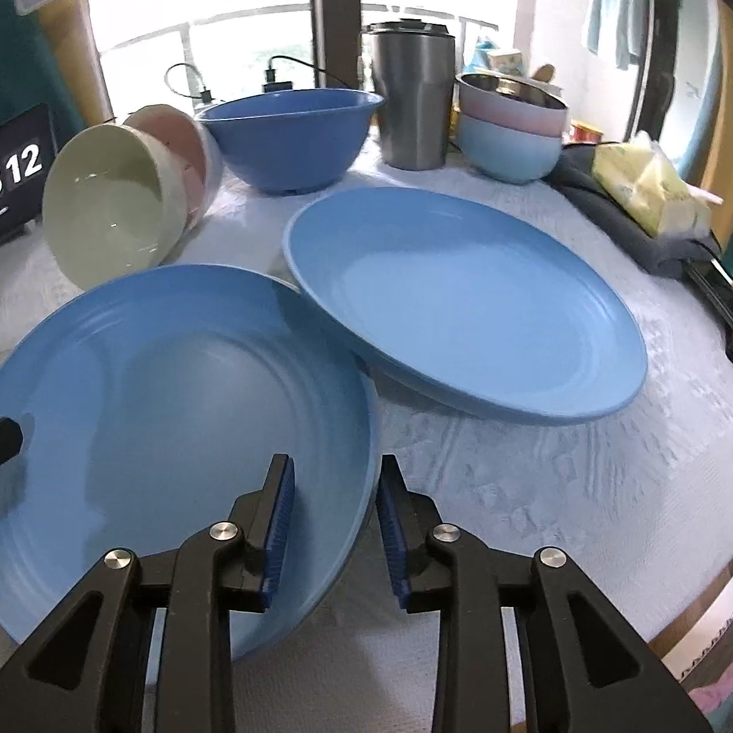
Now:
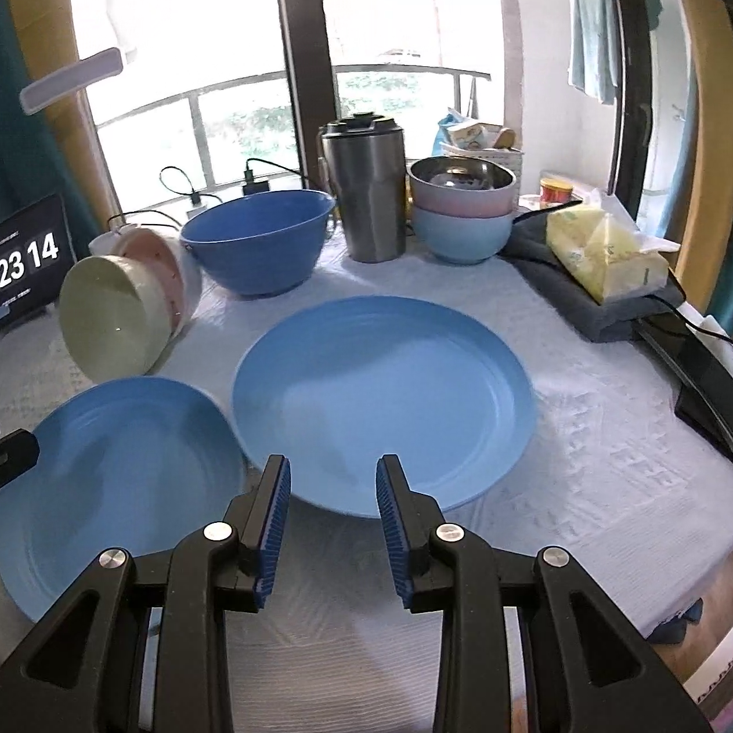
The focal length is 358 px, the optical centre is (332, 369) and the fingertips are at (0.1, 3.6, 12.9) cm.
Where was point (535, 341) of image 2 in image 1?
[599, 263]
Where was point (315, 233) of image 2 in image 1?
[359, 123]
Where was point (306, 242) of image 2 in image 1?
[348, 133]
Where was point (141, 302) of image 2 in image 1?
[158, 178]
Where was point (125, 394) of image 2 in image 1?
[128, 294]
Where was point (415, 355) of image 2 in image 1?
[478, 261]
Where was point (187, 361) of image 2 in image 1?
[205, 258]
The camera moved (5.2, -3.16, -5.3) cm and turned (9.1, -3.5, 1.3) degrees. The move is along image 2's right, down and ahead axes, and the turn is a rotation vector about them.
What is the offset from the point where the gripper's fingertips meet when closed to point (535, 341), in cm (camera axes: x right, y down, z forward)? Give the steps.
Same point in image 1: (599, 263)
Lens distortion: too large to triangulate
Depth by eye: about 26.8 cm
Right of the camera: about 17.3 cm
Down from the camera: about -2.4 cm
Offset = (right, down, depth) - fingertips = (17.3, -2.4, 26.8) - (0.1, 3.6, 12.9) = (17.2, -6.0, 13.9) cm
Would the fingertips close on that exact spot? no
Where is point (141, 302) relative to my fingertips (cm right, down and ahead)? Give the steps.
Same point in image 1: (158, 178)
Lens distortion: too large to triangulate
Depth by eye: about 23.9 cm
Right of the camera: about -14.4 cm
Down from the camera: about -5.1 cm
Offset = (right, down, depth) - fingertips = (-14.4, -5.1, 23.9) - (0.1, 3.6, 12.9) = (-14.5, -8.7, 11.0) cm
Would the fingertips close on that exact spot? no
